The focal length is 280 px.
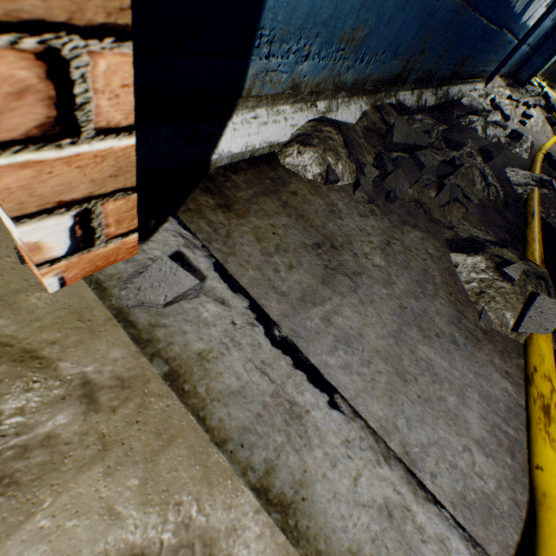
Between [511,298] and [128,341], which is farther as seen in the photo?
[511,298]

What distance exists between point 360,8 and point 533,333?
1.33 metres

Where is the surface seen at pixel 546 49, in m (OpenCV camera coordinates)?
(5.47, -4.65, 5.67)

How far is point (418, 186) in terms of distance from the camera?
140 cm

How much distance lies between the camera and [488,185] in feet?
5.74

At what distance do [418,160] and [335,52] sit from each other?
0.61 meters

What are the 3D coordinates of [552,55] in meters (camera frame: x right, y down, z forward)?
(5.55, -4.52, 5.63)

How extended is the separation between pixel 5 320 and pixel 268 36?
0.97 meters

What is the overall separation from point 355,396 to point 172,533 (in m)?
0.44

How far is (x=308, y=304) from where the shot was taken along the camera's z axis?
2.55 feet

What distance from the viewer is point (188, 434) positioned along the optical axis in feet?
1.61

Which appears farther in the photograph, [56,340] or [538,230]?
[538,230]

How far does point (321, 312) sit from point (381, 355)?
0.21 metres

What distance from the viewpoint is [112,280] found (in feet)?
1.91

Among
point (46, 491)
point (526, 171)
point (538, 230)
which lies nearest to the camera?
point (46, 491)

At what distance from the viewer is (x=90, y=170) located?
15.9 inches

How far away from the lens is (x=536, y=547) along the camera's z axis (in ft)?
1.96

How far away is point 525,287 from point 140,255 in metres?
1.35

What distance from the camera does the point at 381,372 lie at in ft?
2.44

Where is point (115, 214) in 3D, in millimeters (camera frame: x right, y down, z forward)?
(-292, -115, 499)

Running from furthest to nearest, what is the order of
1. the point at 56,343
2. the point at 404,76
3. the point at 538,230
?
1. the point at 404,76
2. the point at 538,230
3. the point at 56,343

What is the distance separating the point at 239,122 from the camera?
95cm
